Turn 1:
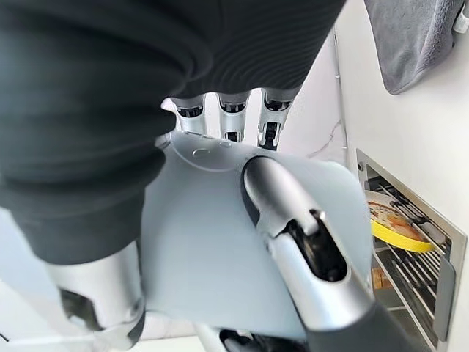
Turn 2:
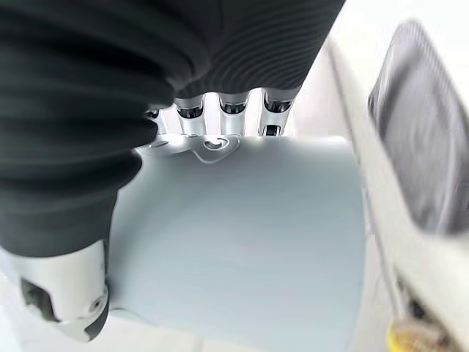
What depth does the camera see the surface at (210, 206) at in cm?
The depth of the surface at (210, 206) is 8.6 centimeters.

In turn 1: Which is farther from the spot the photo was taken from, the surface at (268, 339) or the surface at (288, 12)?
Given the surface at (268, 339) and the surface at (288, 12), the farther one from the lens is the surface at (268, 339).

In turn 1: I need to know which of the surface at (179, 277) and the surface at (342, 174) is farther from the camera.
Of the surface at (179, 277) and the surface at (342, 174), the one with the larger depth is the surface at (342, 174).

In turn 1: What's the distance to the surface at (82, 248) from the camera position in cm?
The z-distance from the camera to the surface at (82, 248) is 5.8 centimeters.

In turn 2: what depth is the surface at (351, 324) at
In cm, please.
Relative to the camera, the surface at (351, 324) sits at a depth of 8.1 centimeters.

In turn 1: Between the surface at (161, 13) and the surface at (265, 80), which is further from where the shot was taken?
Of the surface at (265, 80) and the surface at (161, 13), the more distant from the viewpoint is the surface at (265, 80).

